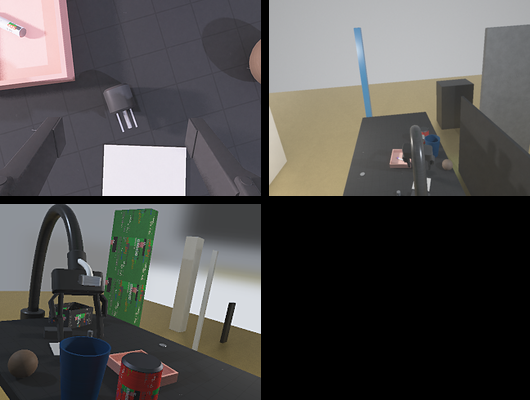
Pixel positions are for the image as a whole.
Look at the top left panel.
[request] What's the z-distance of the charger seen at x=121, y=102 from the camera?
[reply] 160mm, roughly.
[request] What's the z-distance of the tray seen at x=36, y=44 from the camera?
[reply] 195mm, roughly.
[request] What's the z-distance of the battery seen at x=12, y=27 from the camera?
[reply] 185mm, roughly.
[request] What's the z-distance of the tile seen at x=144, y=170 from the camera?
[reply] 189mm, roughly.
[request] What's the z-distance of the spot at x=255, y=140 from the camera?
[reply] 191mm, roughly.
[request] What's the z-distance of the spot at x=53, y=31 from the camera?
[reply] 195mm, roughly.
